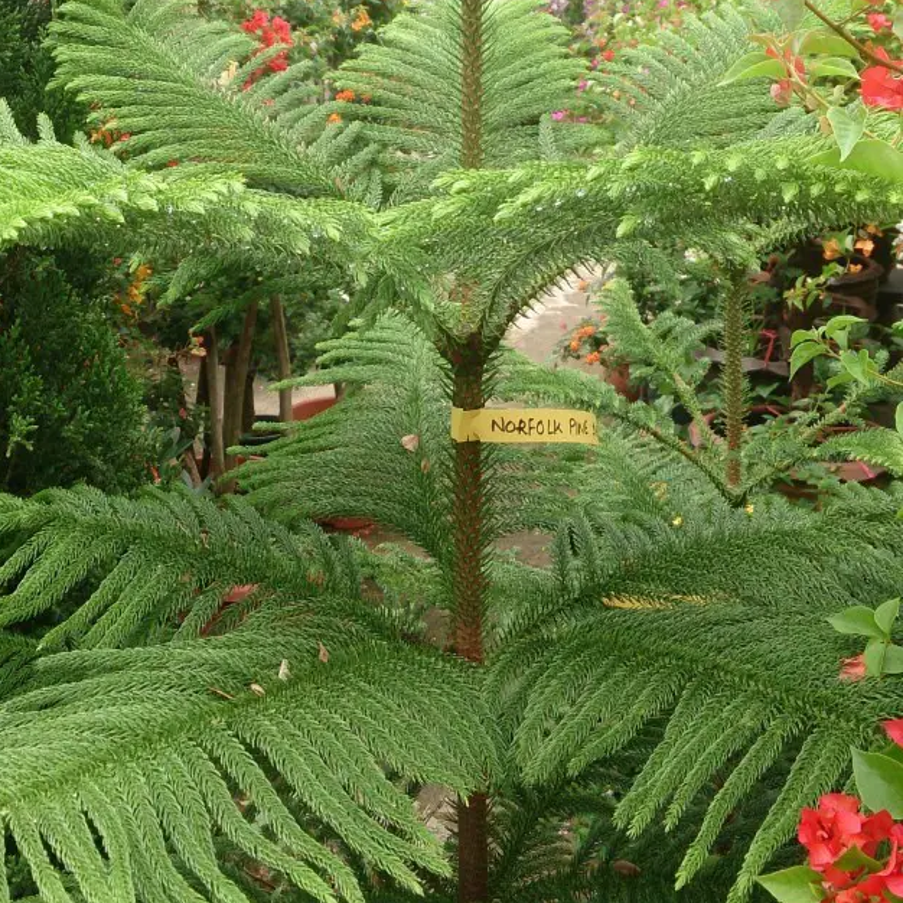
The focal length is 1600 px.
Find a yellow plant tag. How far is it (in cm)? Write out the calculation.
Pixel: (524, 426)
Endpoints: (452, 424), (596, 426)
Size in the image = sqrt((596 - 452)^2 + (426 - 424)^2) = 144 px
Actual size: about 9.8 cm
Distance = focal length * actual size / size in the image = 1600 * 9.8 / 144 = 108.9 cm
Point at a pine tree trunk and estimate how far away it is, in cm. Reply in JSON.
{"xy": [470, 455], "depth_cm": 111.9}
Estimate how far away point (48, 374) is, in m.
1.315
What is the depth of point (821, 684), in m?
0.999
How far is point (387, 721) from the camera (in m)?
1.015
